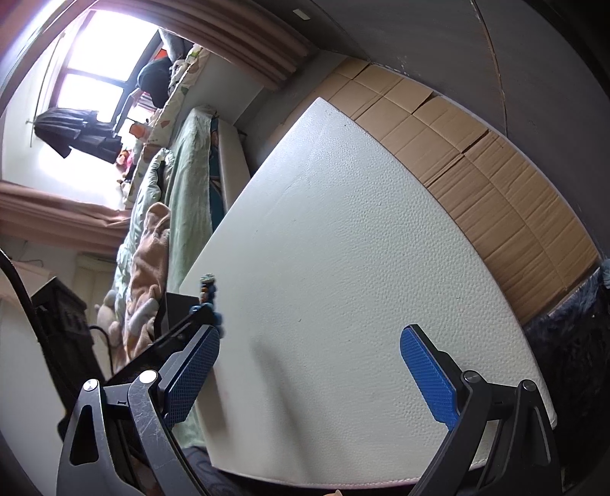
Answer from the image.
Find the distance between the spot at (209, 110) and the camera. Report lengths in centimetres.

119.9 cm.

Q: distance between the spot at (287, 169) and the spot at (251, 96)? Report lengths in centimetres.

157.3 cm.

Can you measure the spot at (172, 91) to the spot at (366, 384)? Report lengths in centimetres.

195.1 cm.

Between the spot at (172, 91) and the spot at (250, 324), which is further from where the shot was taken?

The spot at (172, 91).

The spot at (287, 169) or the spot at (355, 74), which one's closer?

The spot at (287, 169).

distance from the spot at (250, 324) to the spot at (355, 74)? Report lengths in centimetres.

113.8 cm.

